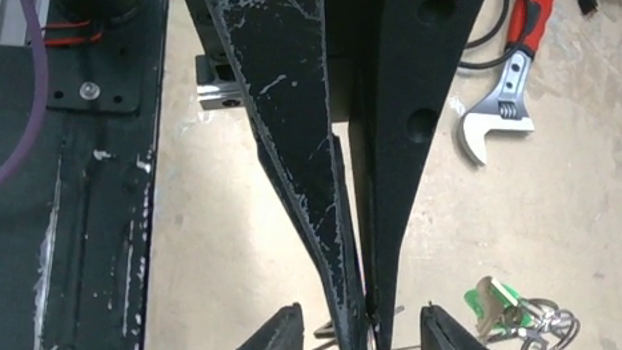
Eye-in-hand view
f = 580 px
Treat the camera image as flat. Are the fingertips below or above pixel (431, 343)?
above
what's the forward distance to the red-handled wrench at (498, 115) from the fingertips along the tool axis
around 0.312 m
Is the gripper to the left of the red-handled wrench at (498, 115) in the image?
yes
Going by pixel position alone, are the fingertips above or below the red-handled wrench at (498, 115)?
below
